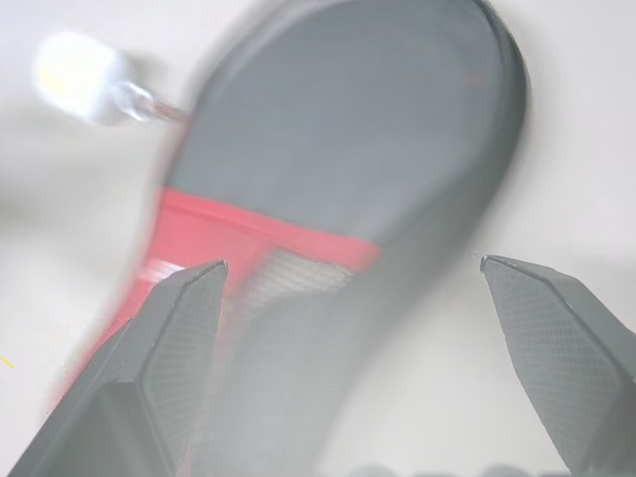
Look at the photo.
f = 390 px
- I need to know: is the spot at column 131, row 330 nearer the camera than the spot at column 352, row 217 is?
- Yes.
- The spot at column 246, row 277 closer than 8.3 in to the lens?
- Yes.
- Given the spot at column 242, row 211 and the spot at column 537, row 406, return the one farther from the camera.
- The spot at column 242, row 211.
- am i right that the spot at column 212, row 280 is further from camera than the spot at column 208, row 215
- No.
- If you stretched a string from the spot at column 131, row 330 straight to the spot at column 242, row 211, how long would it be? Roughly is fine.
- 4 in.
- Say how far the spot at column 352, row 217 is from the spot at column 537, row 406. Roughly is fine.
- 3 in.
